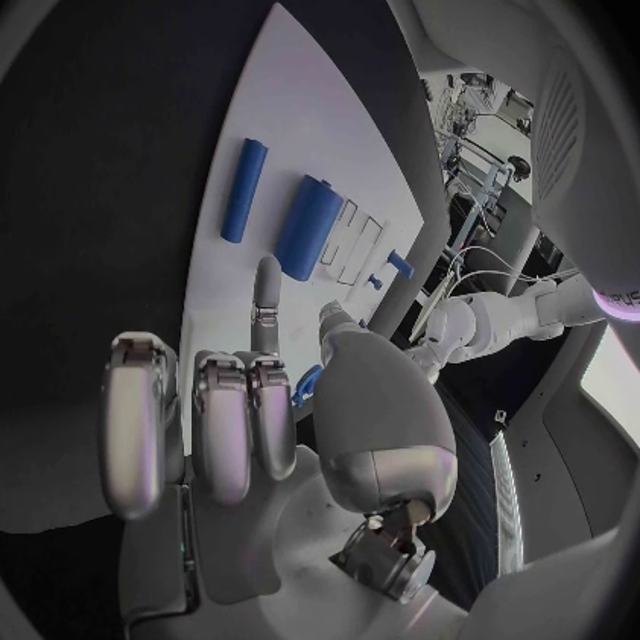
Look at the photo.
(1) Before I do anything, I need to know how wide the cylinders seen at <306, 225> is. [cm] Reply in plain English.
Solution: The cylinders seen at <306, 225> has a width of 3.2 cm.
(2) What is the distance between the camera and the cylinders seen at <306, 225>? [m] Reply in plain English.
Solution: From the lens, the cylinders seen at <306, 225> is about 0.140 m away.
